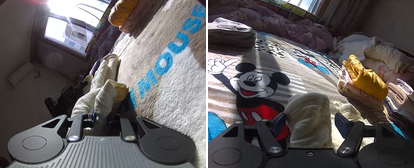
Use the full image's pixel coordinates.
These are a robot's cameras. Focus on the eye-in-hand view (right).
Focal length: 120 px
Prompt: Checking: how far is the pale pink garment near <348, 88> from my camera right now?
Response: Approx. 0.437 m

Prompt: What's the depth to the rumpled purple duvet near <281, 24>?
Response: Approx. 1.130 m

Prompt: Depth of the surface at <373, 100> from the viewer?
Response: Approx. 0.443 m

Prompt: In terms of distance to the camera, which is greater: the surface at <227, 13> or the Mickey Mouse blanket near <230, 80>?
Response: The surface at <227, 13>

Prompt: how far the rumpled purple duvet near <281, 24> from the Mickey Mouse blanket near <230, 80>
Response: Approx. 1.112 m

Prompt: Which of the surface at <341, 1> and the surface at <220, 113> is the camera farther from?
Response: The surface at <341, 1>

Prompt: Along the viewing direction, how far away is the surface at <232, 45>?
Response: Approx. 0.380 m

